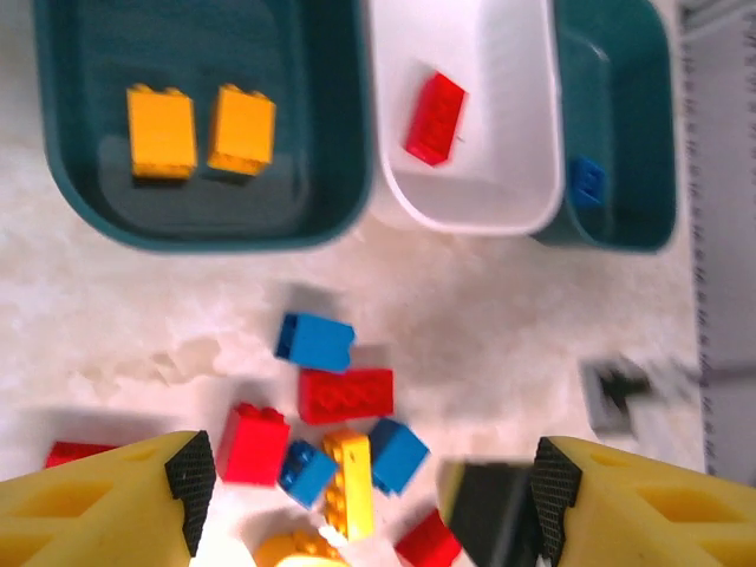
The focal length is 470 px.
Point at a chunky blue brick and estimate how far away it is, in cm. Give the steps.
Location: (397, 451)
Opposite edges: (372, 482), (409, 428)
Size in the image = sqrt((409 - 372)^2 + (482 - 428)^2) = 65 px
Physical size ≈ 4.3 cm
Depth = focal length * physical size / size in the image = 470 * 4.3 / 65 = 31.1 cm
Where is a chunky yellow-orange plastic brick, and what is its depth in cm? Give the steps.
Location: (347, 513)
Opposite edges: (344, 430), (350, 540)
Size in the image = sqrt((350 - 344)^2 + (540 - 430)^2) = 110 px
Physical size ≈ 6.8 cm
Depth = focal length * physical size / size in the image = 470 * 6.8 / 110 = 29.1 cm
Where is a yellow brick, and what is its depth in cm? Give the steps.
Location: (242, 130)
Opposite edges: (238, 172), (246, 93)
Size in the image = sqrt((246 - 238)^2 + (172 - 93)^2) = 79 px
Physical size ≈ 4.7 cm
Depth = focal length * physical size / size in the image = 470 * 4.7 / 79 = 28.0 cm
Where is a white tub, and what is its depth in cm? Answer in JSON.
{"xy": [500, 186], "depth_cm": 40.1}
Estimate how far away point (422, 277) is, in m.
0.37
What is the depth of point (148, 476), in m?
0.07
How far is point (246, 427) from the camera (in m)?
0.27
